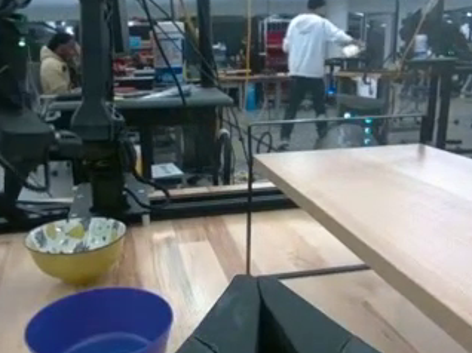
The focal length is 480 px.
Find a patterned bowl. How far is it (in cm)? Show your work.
Pixel: (92, 252)
Edges: (28, 251), (120, 251)
Size in pixels = 120 - 28 = 92 px
True size ≈ 10.2 cm
Distance = focal length · true size / size in pixels = 480 · 10.2 / 92 = 53.2 cm
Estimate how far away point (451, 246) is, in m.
0.25
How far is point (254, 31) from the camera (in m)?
3.99
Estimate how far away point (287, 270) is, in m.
0.58
